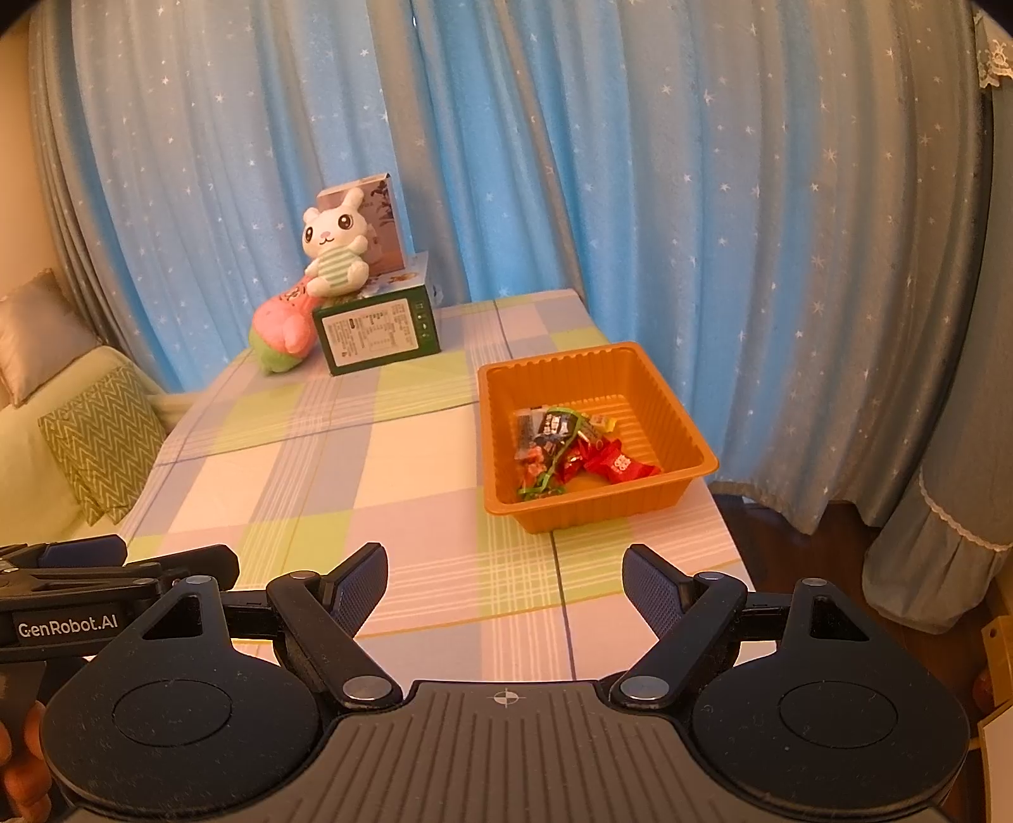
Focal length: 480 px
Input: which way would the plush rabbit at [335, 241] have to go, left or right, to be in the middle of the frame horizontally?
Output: Right
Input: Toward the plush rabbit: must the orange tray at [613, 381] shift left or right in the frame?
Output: Left
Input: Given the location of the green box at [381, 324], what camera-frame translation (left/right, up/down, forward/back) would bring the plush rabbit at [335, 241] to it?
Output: 7.7 cm right, 13.9 cm down and 4.7 cm forward
